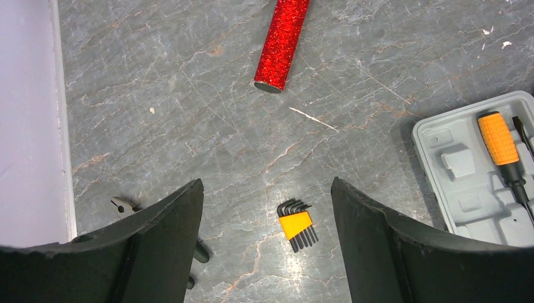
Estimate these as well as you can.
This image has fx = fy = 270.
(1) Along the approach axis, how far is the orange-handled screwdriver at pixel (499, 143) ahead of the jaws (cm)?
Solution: About 10.3 cm.
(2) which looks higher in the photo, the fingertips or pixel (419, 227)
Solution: The fingertips are higher in the photo.
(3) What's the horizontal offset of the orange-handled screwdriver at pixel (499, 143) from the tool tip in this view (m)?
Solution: Close to 0.239 m to the right.
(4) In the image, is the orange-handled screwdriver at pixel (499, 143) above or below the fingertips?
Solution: The orange-handled screwdriver at pixel (499, 143) appears above the fingertips in the image.
